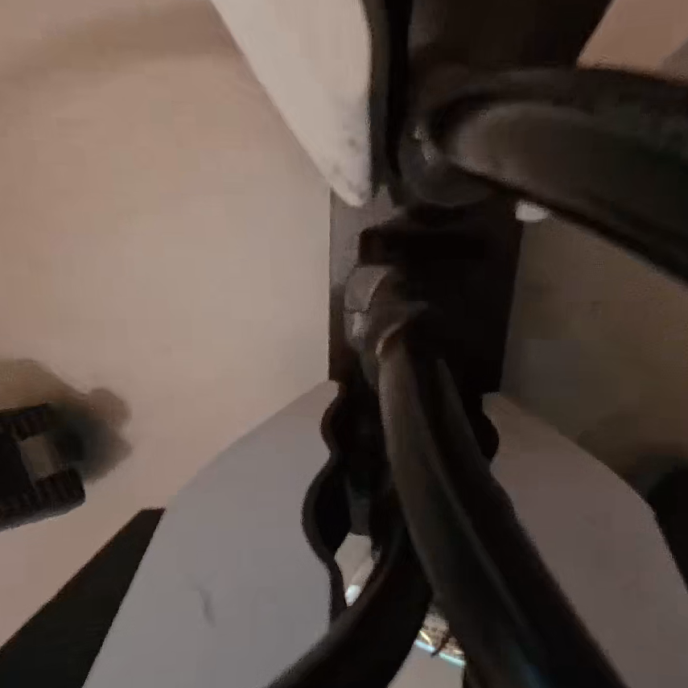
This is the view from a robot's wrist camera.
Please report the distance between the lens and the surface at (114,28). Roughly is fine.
approx. 6 inches
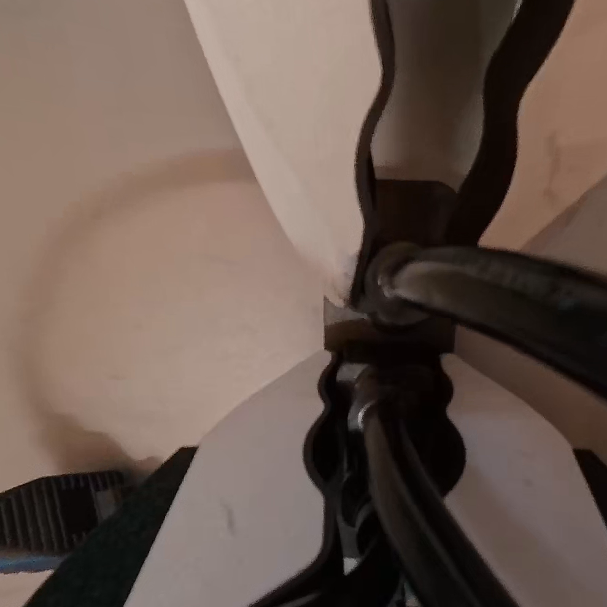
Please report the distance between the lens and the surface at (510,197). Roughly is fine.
approx. 3 inches
